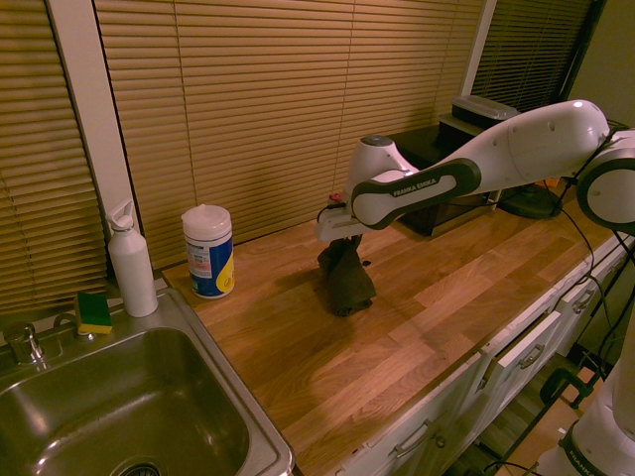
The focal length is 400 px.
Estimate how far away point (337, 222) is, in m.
0.911
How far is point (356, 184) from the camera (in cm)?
85.4
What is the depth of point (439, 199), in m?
0.665
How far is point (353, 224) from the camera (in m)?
0.937
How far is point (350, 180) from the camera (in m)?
0.867
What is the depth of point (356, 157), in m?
0.826
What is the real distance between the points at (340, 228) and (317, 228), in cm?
5.6
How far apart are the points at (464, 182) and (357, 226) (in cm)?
35.2
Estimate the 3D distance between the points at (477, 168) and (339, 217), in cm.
34.9
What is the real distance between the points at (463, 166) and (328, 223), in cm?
35.0
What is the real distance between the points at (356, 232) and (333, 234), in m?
0.066
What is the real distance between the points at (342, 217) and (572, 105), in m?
0.482
